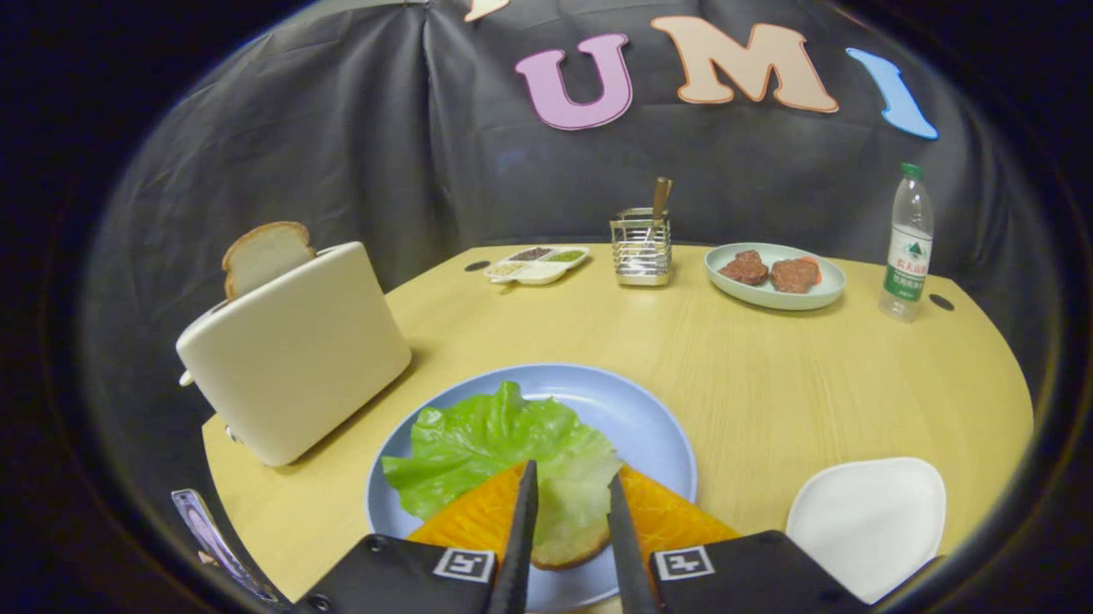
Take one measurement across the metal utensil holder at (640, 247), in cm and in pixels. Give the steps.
Actual span ≈ 8.0 cm
Edge pixels: (612, 246), (671, 246)
Span in the image = 671 - 612 = 59 px
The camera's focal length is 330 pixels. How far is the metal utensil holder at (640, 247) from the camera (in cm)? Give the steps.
Distance = focal length × actual span / span in the image = 330 × 8.0 / 59 = 44.7 cm
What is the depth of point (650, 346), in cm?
31.0
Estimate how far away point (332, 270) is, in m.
0.231
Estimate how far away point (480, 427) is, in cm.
18.9
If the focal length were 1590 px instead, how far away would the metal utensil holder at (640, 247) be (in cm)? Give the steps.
Distance = focal length × actual span / span in the image = 1590 × 8.0 / 59 = 215.6 cm
